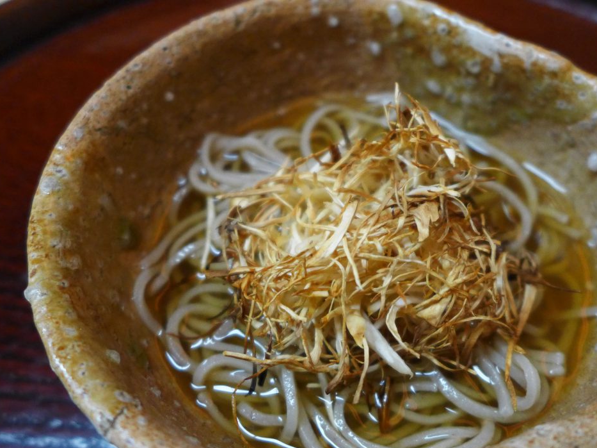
Query: Checking: how far is the soba noodle from my camera right now?
Result: 13.2 centimetres
